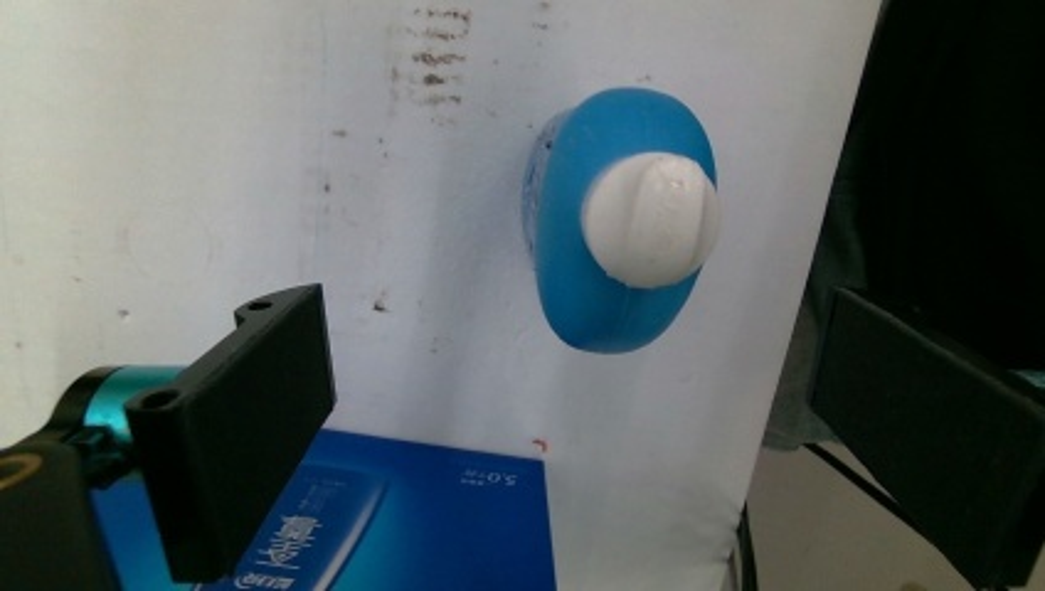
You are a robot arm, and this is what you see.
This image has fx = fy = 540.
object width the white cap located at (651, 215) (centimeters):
3.1
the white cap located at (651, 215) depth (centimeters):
11.9
